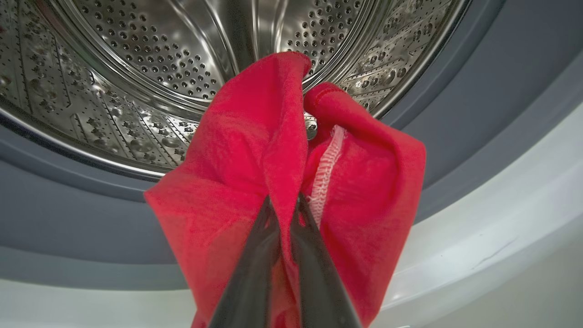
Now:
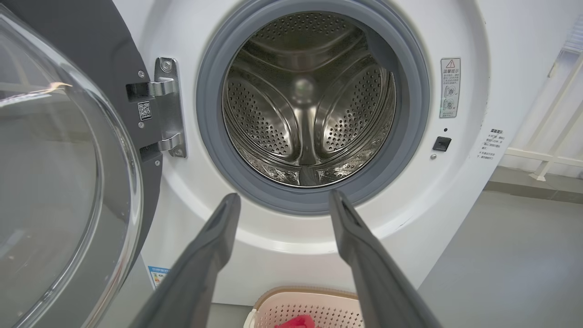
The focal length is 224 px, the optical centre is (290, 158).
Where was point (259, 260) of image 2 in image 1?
out of view
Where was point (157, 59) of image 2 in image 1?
out of view
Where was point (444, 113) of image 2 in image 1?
out of view
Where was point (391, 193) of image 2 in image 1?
[486, 191]
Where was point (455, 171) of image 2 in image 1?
out of view
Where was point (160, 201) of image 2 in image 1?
out of view
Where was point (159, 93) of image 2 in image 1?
out of view
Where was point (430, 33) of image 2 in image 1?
out of view
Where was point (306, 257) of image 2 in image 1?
out of view
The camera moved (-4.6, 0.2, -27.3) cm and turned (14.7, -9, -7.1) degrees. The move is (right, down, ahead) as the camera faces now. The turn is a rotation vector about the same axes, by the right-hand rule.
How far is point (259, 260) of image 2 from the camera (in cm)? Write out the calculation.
In image 1: out of view, so can't triangulate
Depth by eye: about 41.2 cm
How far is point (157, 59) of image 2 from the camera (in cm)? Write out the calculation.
In image 1: out of view, so can't triangulate
Depth by eye: about 26.2 cm
